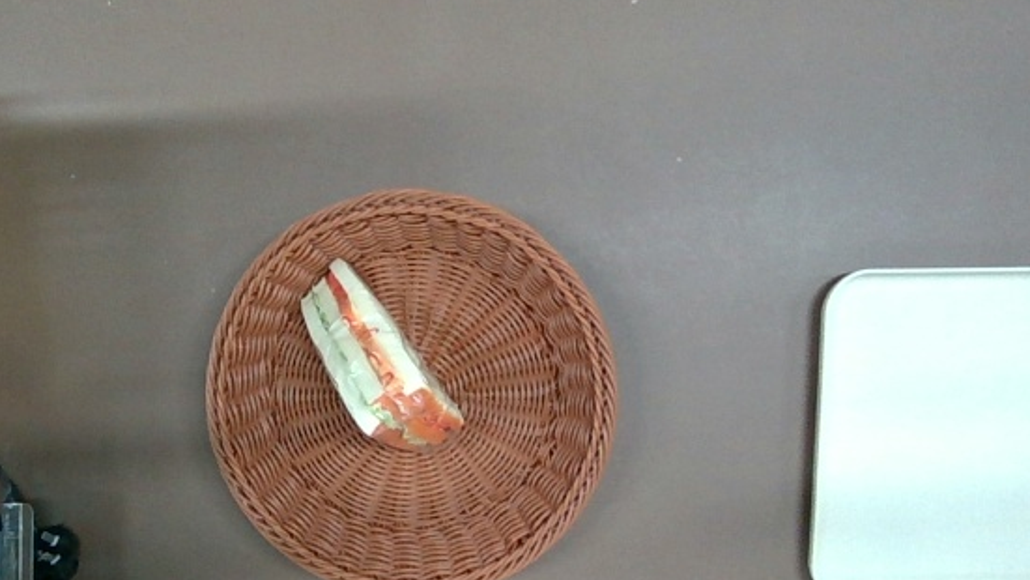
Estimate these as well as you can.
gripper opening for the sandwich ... 5.6 centimeters
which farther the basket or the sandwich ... The basket
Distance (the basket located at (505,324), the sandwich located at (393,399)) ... 14.0 centimeters
